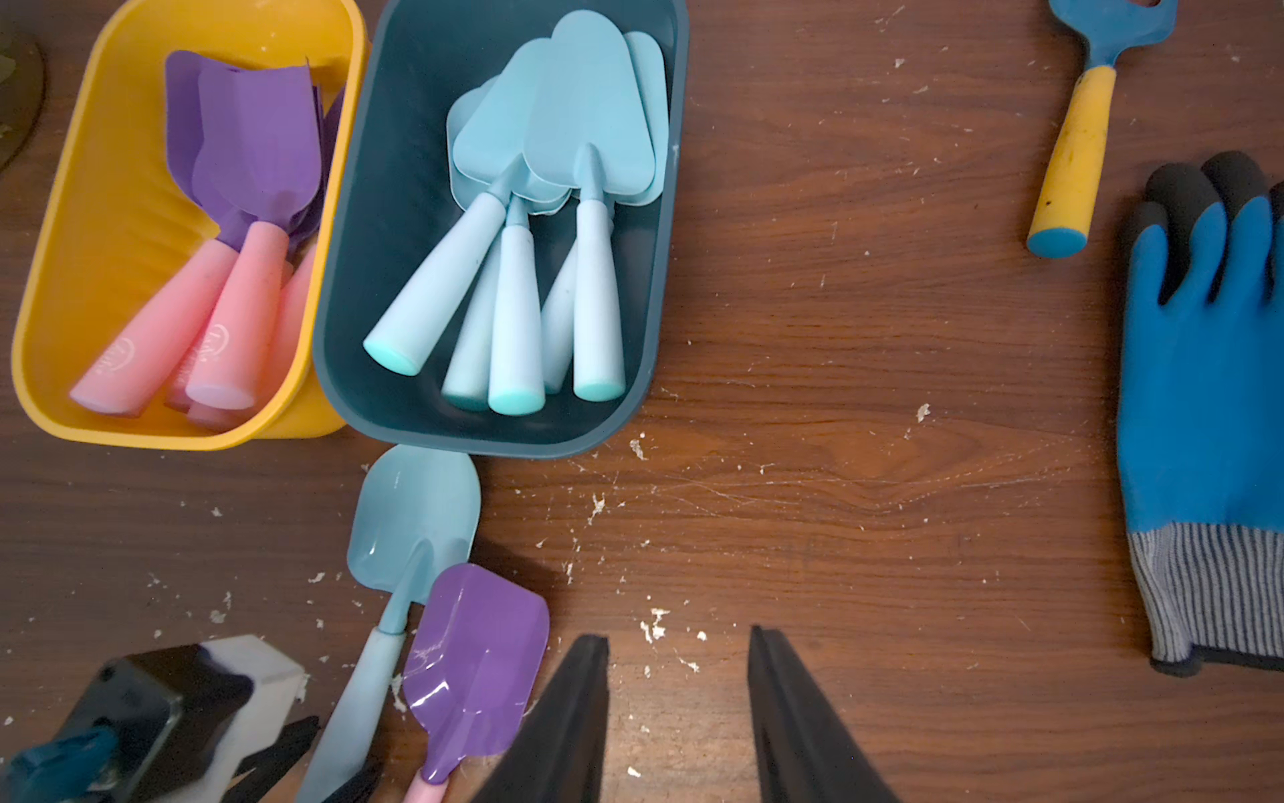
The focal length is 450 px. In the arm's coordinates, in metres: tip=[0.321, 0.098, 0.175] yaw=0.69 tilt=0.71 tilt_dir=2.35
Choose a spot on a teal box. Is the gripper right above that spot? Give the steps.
Teal box: pixel (376, 209)
Going straight down, the gripper lands at: (691, 578)
Error right in the image ≈ -0.159 m
Error up in the image ≈ 0.172 m
Image right, in the arm's axes = (cos(yaw), sin(yaw)) = (cos(0.69), sin(0.69)) = (0.771, 0.637)
Image up, in the arm's axes = (-sin(yaw), cos(yaw)) = (-0.637, 0.771)
Move = error right × image right + error up × image up = -0.159 × (0.771, 0.637) + 0.172 × (-0.637, 0.771) = (-0.232, 0.031) m
New position = tip + move = (0.321, 0.098) + (-0.232, 0.031) = (0.089, 0.129) m
Distance to move = √((-0.232)² + 0.031²) = 0.234 m
Lined up (within 0.02 m)? 0.234 ≥ 0.02, so no
